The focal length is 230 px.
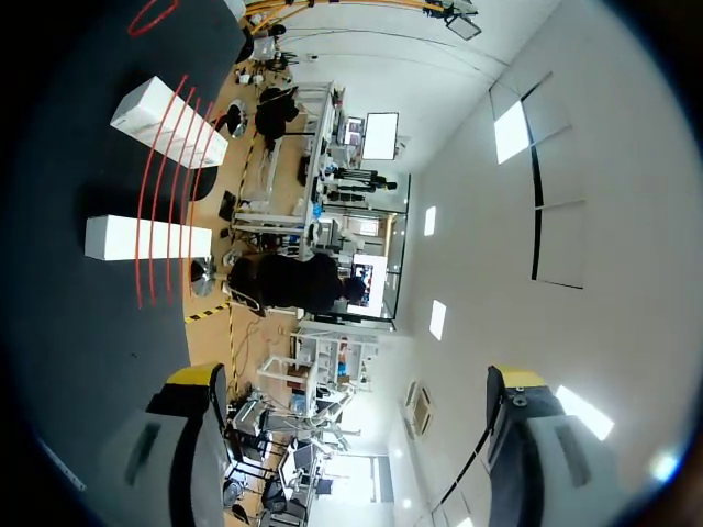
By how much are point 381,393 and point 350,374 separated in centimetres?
92.1

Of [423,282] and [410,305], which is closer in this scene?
[423,282]

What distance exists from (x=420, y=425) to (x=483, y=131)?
4.735m

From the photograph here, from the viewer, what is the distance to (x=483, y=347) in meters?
2.158

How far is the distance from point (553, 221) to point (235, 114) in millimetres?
2758

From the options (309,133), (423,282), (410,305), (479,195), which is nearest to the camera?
(309,133)

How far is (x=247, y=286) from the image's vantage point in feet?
4.373

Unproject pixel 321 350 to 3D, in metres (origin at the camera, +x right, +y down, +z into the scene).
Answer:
(-0.734, 1.680, 4.502)

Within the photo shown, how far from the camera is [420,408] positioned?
3535 mm

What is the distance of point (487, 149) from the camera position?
7.601ft

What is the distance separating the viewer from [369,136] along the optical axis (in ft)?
7.411

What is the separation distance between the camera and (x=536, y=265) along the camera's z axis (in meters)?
1.480

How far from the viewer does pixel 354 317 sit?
607.0 centimetres

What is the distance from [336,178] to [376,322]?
148.68 inches

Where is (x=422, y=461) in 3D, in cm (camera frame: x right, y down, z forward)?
(109.8, 325.0, 277.0)

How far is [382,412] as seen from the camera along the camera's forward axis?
4.723 meters

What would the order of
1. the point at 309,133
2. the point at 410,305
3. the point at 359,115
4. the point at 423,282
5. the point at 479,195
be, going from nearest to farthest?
the point at 309,133 < the point at 479,195 < the point at 359,115 < the point at 423,282 < the point at 410,305

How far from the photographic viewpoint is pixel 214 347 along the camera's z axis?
173.1cm

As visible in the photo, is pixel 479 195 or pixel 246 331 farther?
pixel 479 195

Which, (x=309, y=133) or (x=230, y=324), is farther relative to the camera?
(x=309, y=133)

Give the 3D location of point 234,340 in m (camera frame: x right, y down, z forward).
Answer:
(-1.288, 0.758, 2.107)

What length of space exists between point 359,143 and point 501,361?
2.733 metres

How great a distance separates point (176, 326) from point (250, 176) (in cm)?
208.4
